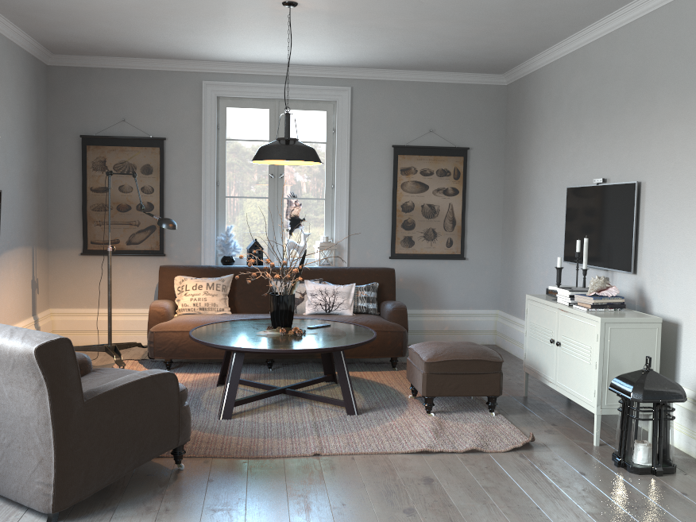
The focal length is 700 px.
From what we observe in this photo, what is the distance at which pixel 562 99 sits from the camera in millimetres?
5821

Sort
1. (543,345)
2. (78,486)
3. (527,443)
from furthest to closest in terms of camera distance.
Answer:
(543,345) > (527,443) > (78,486)

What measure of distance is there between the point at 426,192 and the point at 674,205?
310 centimetres

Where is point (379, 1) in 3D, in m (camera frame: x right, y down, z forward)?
(0.21, -1.73, 4.70)

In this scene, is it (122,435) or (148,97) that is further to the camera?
(148,97)

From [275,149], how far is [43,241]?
10.1 feet

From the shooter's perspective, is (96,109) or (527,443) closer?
(527,443)

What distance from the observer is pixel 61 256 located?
22.1 feet

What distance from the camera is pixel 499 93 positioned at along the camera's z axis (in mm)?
7142

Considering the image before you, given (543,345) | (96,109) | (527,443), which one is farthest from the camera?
(96,109)

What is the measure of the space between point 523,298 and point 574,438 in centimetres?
249

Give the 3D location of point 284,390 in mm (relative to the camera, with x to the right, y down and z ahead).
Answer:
(-443, 907, 4937)

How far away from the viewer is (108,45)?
6127 mm

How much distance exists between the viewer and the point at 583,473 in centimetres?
368

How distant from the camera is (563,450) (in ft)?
13.2

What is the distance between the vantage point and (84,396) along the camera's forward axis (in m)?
3.07

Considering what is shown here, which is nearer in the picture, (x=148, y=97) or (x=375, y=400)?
(x=375, y=400)

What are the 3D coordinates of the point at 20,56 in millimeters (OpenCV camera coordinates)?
(-2728, -1700, 5856)

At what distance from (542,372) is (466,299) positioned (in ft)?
7.89

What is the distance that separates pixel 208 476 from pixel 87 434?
2.39ft

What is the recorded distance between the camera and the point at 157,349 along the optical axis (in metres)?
5.61

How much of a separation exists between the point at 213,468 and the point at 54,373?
3.56 feet

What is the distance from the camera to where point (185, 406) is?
355 centimetres
